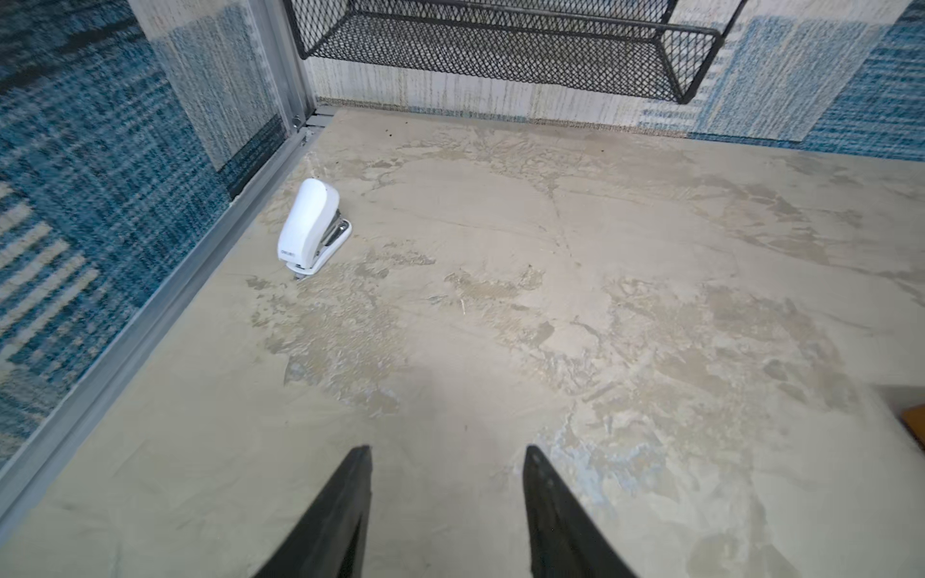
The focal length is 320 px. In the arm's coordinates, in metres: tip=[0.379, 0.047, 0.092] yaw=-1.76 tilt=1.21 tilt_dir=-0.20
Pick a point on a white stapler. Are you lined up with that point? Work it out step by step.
White stapler: pixel (310, 225)
Spot straight below the gripper: (438, 516)
Offset right in the picture ~ -0.086 m
Offset up in the picture ~ 0.148 m
Picture right, in the arm's axes = (cos(yaw), sin(yaw)) = (cos(-1.76), sin(-1.76)) = (-0.188, -0.982)
Picture up, in the arm's axes = (-sin(yaw), cos(yaw)) = (0.982, -0.188)
Move = offset right * picture right + offset up * picture up = -0.086 * (-0.188, -0.982) + 0.148 * (0.982, -0.188) = (0.162, 0.057) m
Target = tip + move = (0.379, 0.047) + (0.162, 0.057) = (0.541, 0.104) m
Distance to move = sqrt(0.162**2 + 0.057**2) = 0.172 m
Lined up (within 0.02 m)? 0.172 >= 0.02, so no
